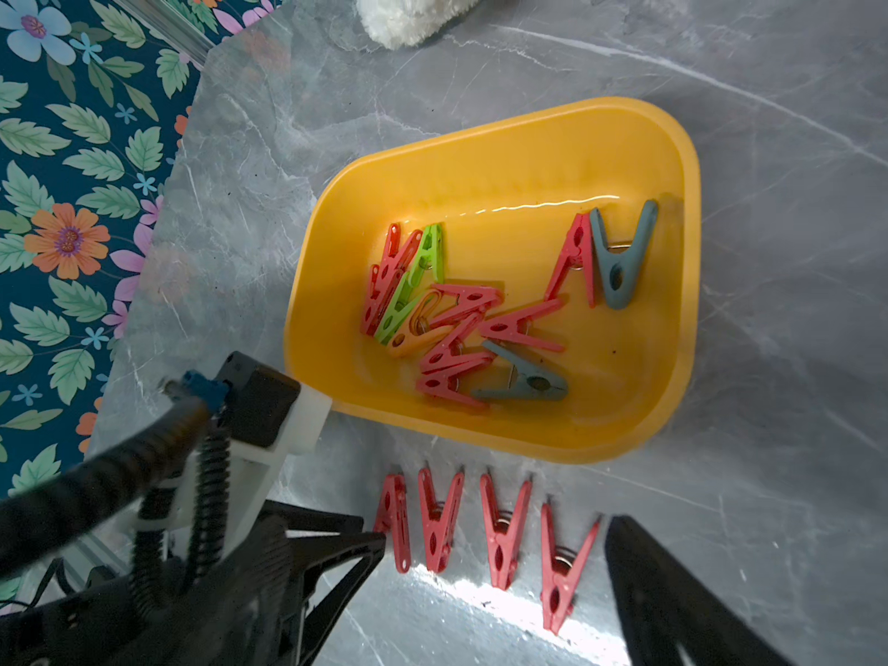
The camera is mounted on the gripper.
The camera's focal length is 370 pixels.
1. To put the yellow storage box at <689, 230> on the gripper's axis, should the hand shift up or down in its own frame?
Up
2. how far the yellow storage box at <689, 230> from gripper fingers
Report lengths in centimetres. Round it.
About 14 cm
